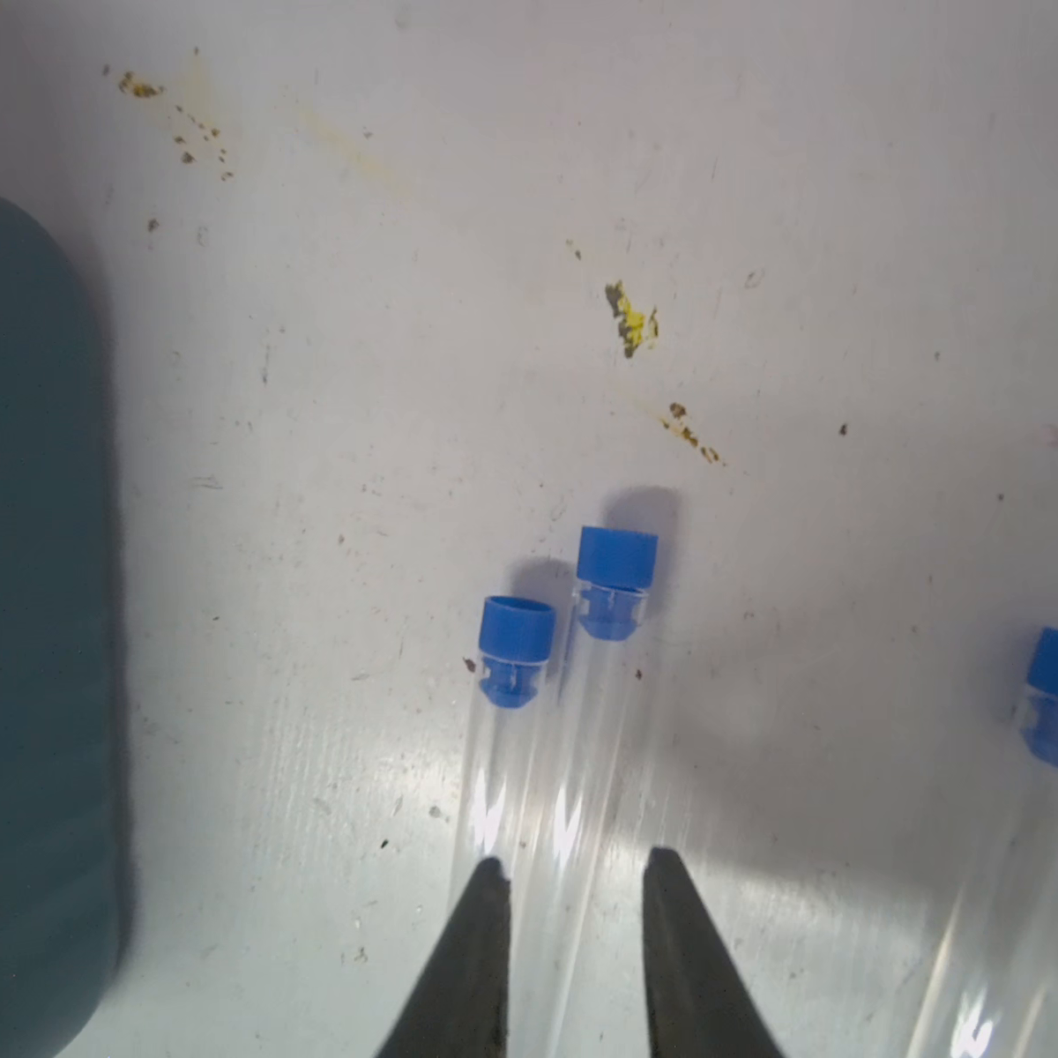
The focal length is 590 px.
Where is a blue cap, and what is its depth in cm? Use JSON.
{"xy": [616, 553], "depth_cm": 11.6}
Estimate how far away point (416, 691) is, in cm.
13.8
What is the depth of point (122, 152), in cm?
15.7
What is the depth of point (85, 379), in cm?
14.6
